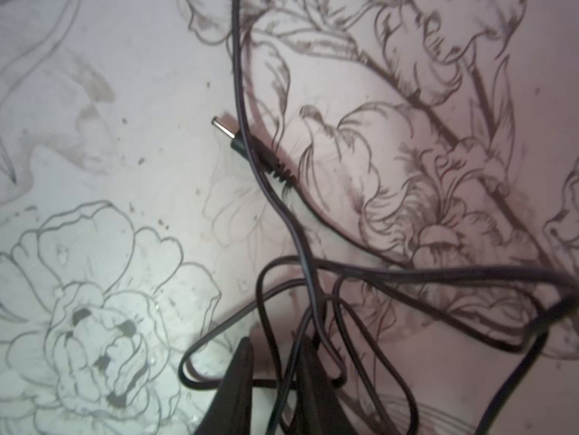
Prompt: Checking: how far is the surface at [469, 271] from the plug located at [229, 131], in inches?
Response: 4.2

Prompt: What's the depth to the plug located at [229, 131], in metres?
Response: 0.090

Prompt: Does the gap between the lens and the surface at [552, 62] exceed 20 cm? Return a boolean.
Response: false

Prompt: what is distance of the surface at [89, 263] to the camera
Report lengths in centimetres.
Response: 9.1

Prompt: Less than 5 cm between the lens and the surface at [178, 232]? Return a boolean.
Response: false

